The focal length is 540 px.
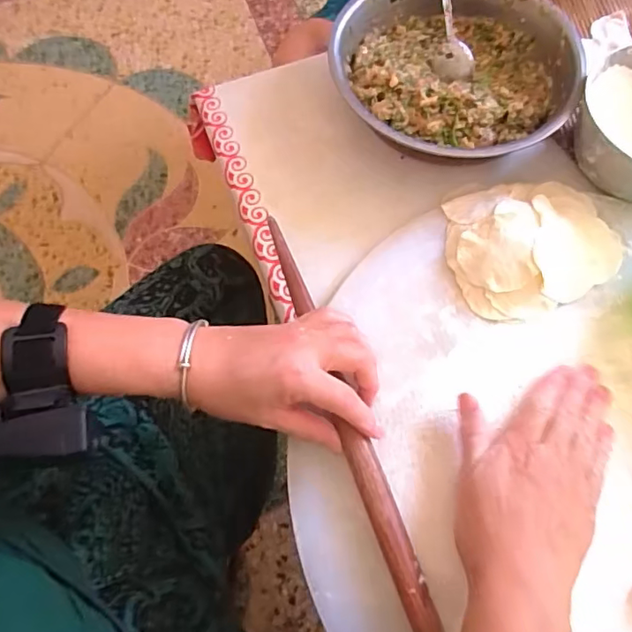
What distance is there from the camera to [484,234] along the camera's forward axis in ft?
1.476

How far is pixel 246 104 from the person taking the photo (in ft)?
1.865

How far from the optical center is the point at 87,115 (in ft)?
4.437

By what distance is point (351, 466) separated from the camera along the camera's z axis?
1.320 ft

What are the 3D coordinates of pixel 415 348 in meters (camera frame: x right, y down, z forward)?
(0.083, 0.024, 0.448)

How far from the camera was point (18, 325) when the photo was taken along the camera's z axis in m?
0.369

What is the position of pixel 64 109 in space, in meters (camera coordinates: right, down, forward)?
(-0.626, -0.526, 1.356)

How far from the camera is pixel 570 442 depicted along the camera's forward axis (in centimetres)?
39.2

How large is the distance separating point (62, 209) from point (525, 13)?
106.6cm

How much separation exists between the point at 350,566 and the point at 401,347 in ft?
0.519

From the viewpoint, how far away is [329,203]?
51.6 centimetres

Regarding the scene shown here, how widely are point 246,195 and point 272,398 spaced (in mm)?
229

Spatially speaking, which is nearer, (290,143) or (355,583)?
(355,583)

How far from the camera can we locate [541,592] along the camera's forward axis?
0.321 metres

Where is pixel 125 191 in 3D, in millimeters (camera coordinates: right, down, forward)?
(-435, -296, 1265)

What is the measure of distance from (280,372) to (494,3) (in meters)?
0.464

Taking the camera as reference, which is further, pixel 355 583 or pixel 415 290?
pixel 415 290

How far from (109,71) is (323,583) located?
1431 millimetres

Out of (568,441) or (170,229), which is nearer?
(568,441)

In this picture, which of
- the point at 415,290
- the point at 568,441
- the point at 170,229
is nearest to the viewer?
the point at 568,441

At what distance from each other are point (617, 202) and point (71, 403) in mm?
482

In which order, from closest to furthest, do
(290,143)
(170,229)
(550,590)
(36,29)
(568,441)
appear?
(550,590) → (568,441) → (290,143) → (170,229) → (36,29)

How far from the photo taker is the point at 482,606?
1.059 feet
